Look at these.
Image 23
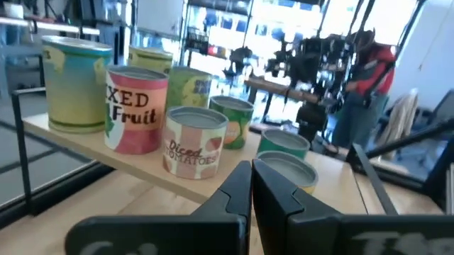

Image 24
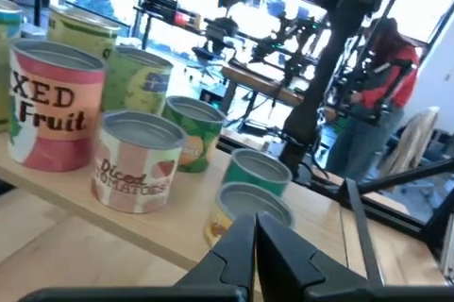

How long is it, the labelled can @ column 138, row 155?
0.084 m
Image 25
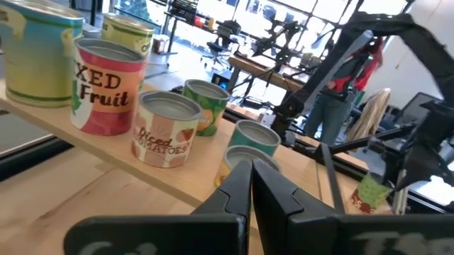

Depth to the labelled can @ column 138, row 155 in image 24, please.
0.207 m
